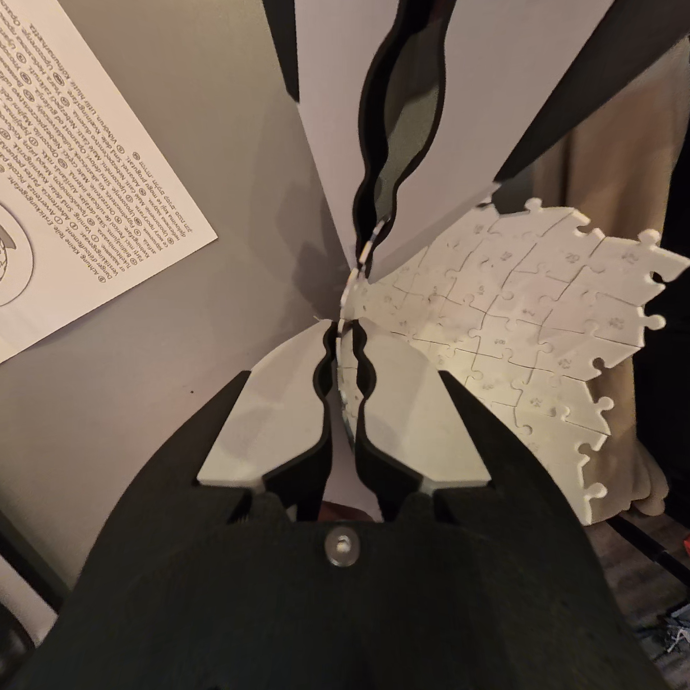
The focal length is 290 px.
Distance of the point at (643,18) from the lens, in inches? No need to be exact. 2 inches
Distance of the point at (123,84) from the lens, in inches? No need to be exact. 5 inches
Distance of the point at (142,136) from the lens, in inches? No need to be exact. 5 inches
